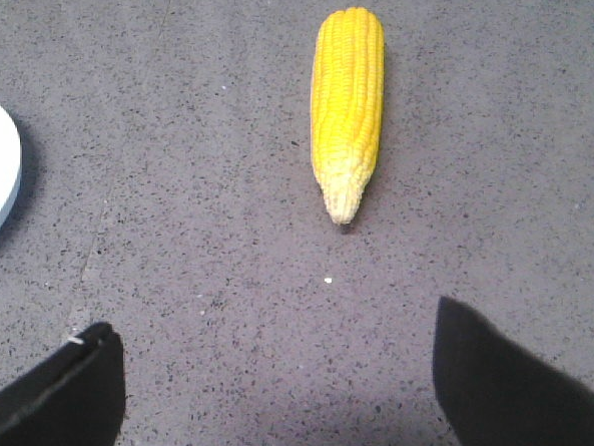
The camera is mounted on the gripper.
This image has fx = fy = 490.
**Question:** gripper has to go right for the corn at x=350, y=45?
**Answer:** Yes

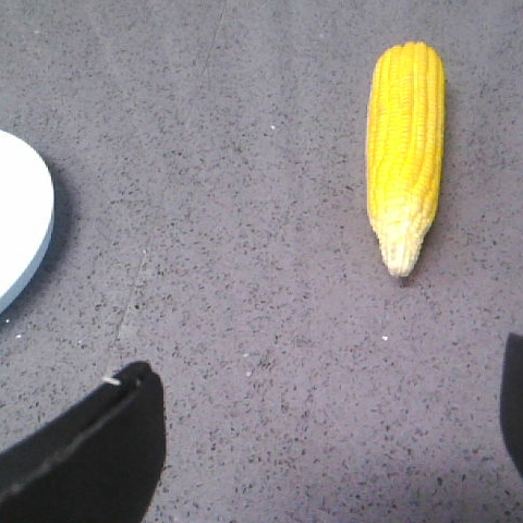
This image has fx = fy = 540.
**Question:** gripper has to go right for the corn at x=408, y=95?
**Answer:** Yes

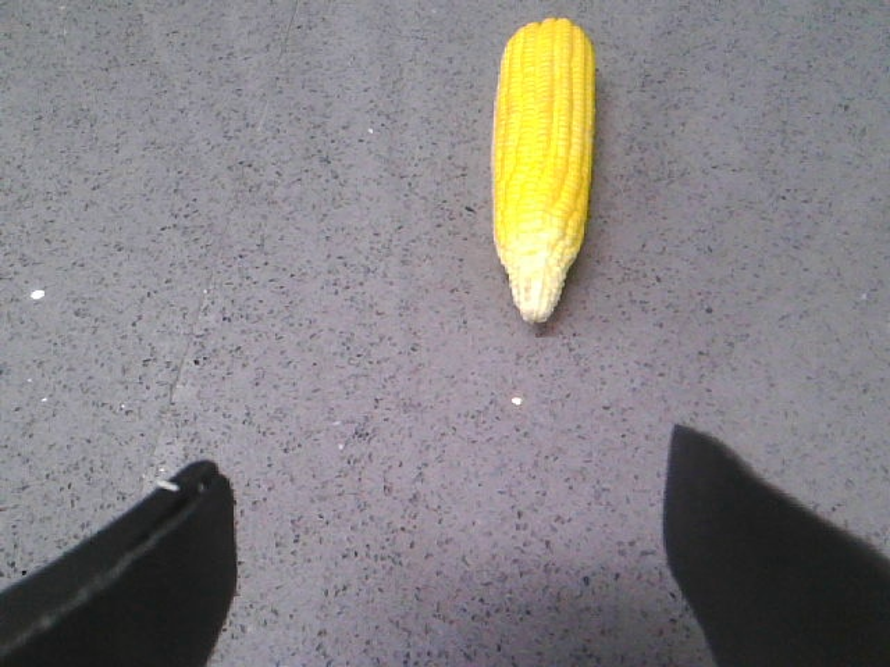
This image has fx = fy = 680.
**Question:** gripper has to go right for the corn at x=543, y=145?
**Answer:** Yes

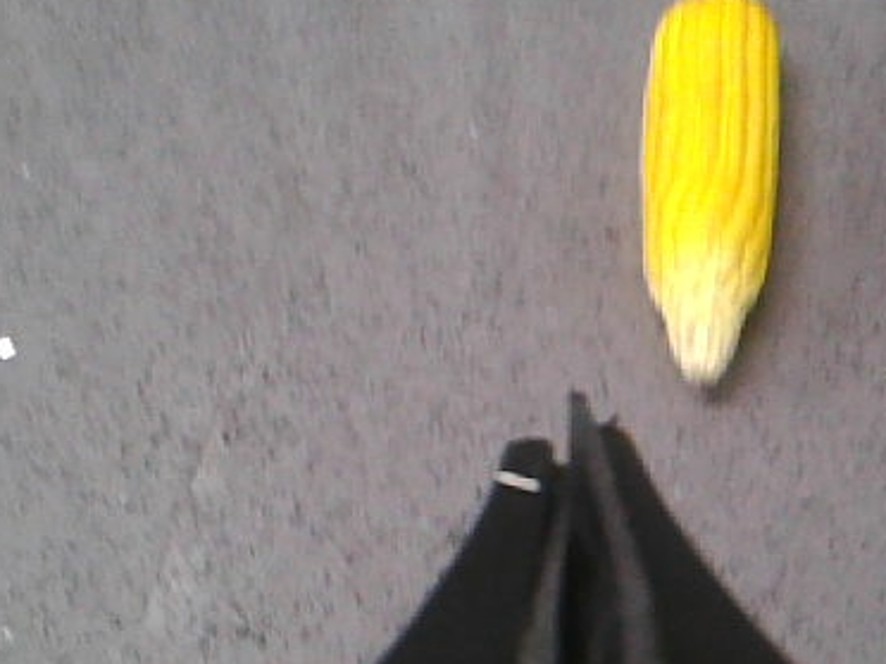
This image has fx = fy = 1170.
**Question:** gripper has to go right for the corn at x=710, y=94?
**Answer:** Yes

